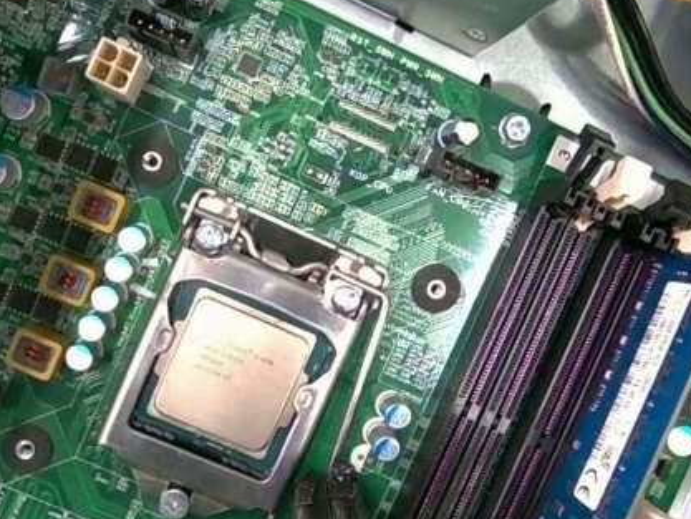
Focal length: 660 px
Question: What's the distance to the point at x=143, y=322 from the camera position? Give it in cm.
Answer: 15.2 centimeters

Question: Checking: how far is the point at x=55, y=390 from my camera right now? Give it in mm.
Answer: 152 millimeters

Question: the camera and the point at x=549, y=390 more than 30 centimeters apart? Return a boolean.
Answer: False

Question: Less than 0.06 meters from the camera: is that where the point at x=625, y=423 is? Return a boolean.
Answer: False

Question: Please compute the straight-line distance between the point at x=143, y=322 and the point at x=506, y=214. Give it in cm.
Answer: 9.3 centimeters

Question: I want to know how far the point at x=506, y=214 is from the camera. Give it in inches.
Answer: 6.6 inches

